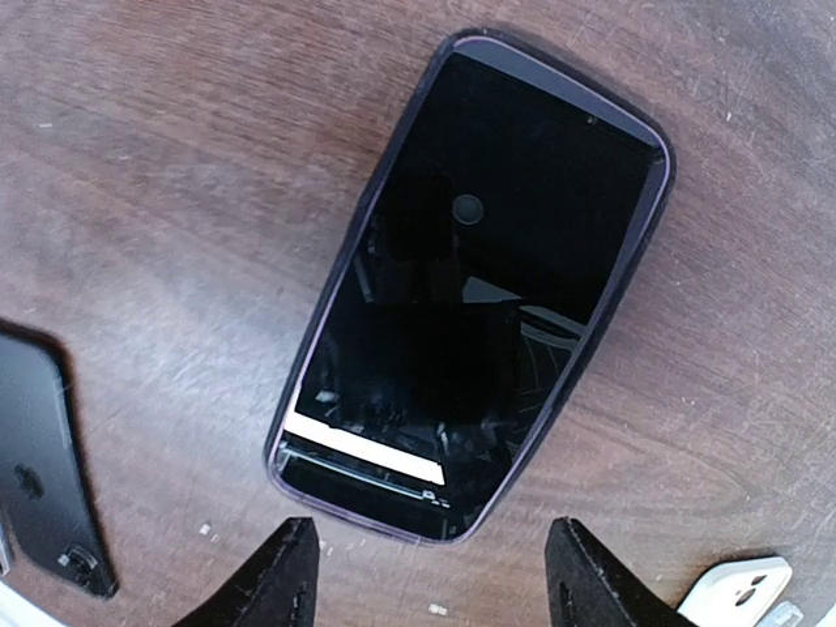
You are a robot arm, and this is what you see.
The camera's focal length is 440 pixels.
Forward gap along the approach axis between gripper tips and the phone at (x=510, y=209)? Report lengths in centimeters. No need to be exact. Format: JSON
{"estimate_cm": 5}
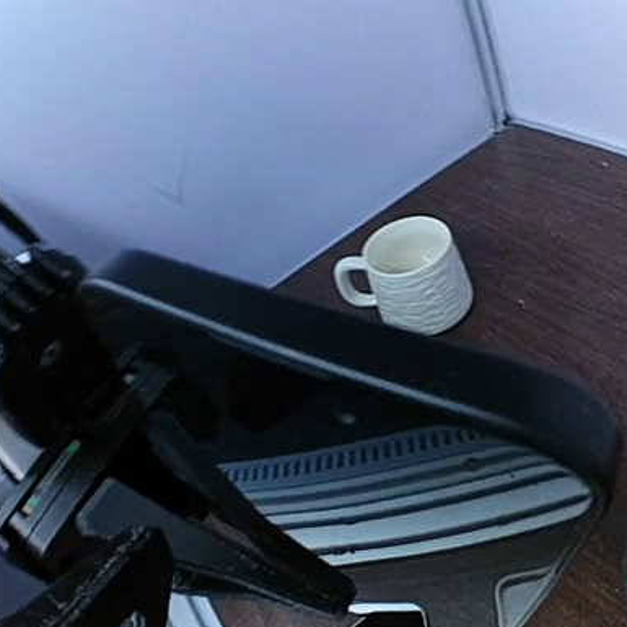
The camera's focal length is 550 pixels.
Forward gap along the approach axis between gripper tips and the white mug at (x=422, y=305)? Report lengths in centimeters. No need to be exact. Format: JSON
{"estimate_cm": 41}
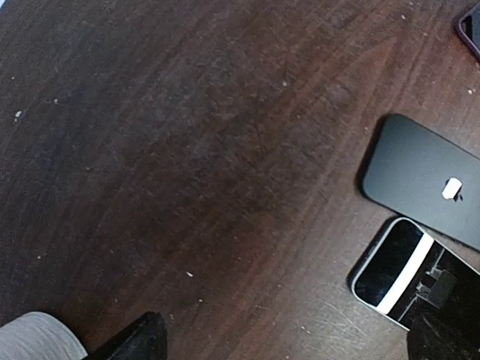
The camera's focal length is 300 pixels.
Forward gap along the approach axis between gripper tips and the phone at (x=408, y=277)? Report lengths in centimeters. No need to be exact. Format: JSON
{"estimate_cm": 10}
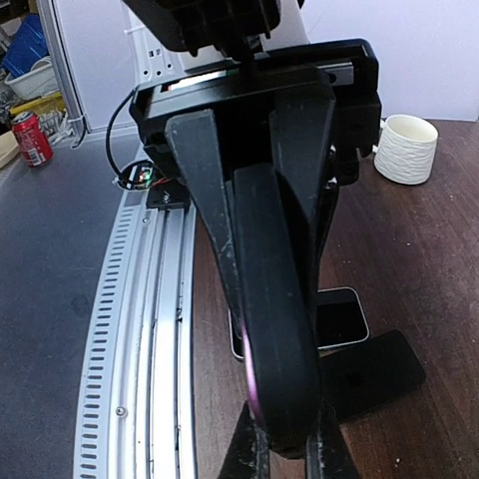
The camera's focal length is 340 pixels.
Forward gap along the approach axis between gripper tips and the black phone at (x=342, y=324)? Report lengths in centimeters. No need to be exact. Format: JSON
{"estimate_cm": 23}
